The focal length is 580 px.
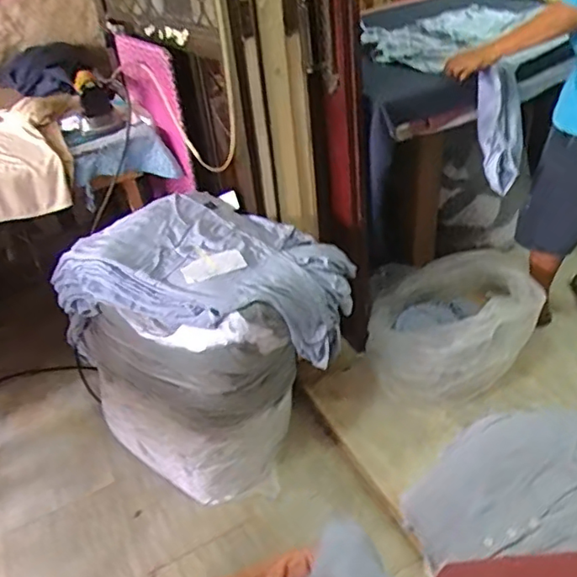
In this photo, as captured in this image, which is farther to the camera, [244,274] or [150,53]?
[150,53]

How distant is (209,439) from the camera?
4.716 feet

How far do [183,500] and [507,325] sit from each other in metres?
0.981

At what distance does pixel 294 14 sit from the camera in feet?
4.180

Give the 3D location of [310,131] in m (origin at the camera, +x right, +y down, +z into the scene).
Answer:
(0.056, -0.393, 1.446)

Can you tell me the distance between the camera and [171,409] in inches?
56.65

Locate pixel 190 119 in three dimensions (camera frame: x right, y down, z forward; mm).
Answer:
(-238, -410, 1402)

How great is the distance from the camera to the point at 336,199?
1.574 m

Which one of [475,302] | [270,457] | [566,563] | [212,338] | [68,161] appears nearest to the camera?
[566,563]

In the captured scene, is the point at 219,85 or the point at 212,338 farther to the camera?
the point at 219,85

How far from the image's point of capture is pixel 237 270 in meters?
1.269

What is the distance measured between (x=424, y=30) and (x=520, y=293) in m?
0.859

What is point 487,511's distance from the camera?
746 mm

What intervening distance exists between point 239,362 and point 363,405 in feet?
1.620

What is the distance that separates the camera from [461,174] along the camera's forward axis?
1.909 m

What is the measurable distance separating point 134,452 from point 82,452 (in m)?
0.186

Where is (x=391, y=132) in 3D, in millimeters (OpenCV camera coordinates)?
(250, -379, 1400)

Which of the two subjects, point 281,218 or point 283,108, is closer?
point 283,108

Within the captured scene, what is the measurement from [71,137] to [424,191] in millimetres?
1111

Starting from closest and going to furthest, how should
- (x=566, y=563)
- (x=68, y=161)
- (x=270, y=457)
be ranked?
(x=566, y=563), (x=68, y=161), (x=270, y=457)

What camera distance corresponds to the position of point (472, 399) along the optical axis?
1615 mm

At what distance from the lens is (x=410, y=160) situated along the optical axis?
1.861 metres

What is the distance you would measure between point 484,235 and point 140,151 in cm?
123.6
